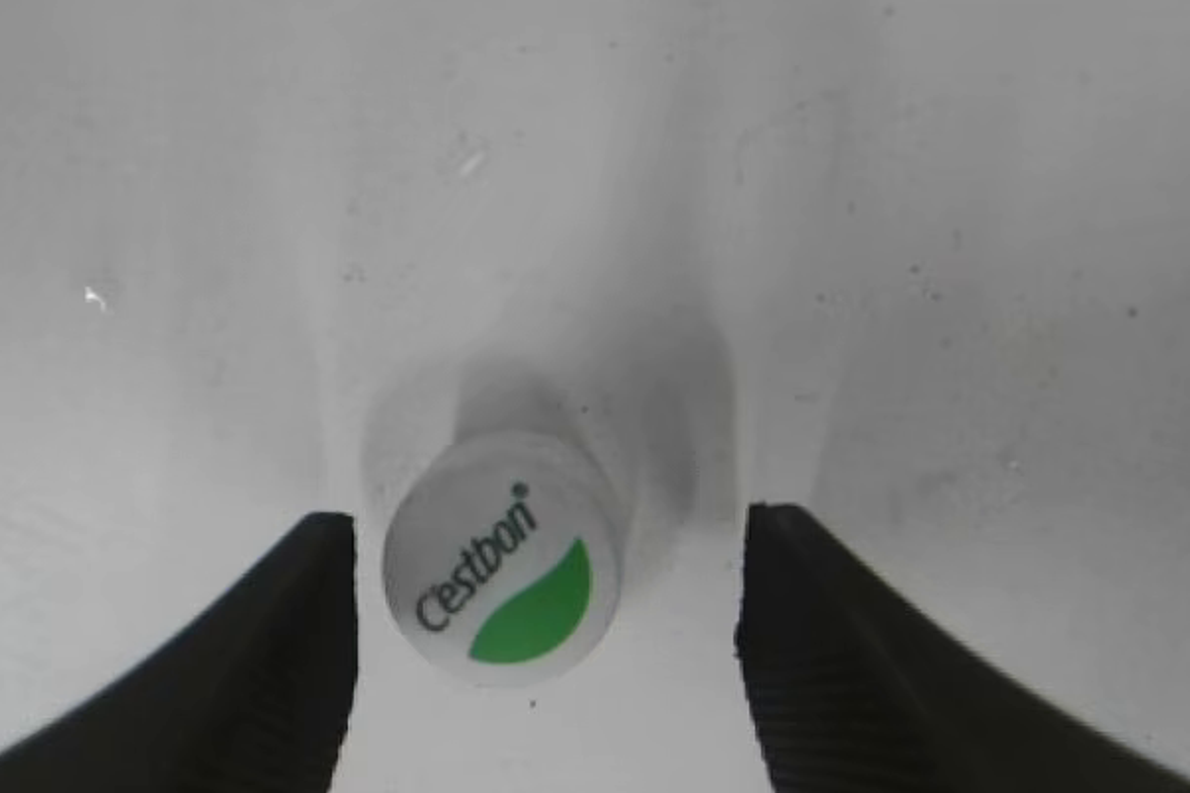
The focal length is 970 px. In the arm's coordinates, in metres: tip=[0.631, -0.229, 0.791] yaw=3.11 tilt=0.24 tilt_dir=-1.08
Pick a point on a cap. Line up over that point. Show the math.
Cap: pixel (501, 584)
Spot straight below the gripper: (553, 580)
Error right in the picture: about -0.006 m
Error up in the picture: about 0.000 m
Picture right, in the arm's axes = (cos(yaw), sin(yaw)) = (cos(3.11), sin(3.11)) = (-1.000, 0.032)
Picture up, in the arm's axes = (-sin(yaw), cos(yaw)) = (-0.032, -1.000)
Move = error right * picture right + error up * picture up = -0.006 * (-1.000, 0.032) + 0.000 * (-0.032, -1.000) = (0.006, 0.000) m
New position = tip + move = (0.631, -0.229) + (0.006, 0.000) = (0.637, -0.229) m
Length of the move = sqrt(0.006^2 + 0.000^2) = 0.006 m
Lined up before the move (within 0.02 m)? 0.006 < 0.02, so yes
